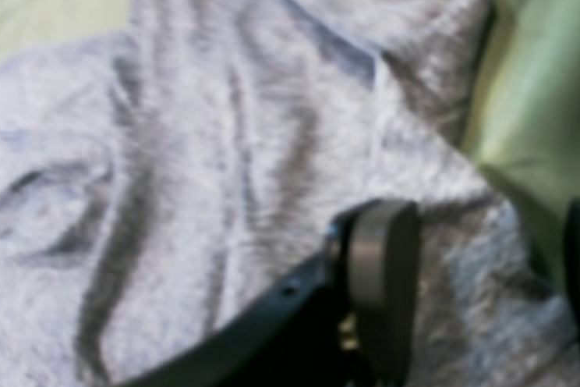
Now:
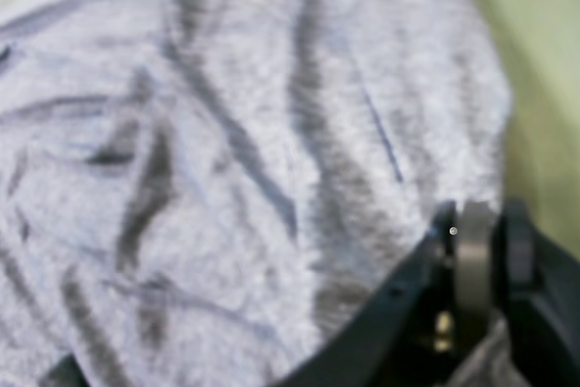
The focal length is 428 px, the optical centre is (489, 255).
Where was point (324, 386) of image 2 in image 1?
on the gripper
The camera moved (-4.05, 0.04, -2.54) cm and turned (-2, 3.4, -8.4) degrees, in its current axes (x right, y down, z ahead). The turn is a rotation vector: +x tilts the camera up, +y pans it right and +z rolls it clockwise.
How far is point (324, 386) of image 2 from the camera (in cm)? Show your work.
In image 1: it moves with the camera, so can't triangulate
Depth by eye ≈ 6.2 cm
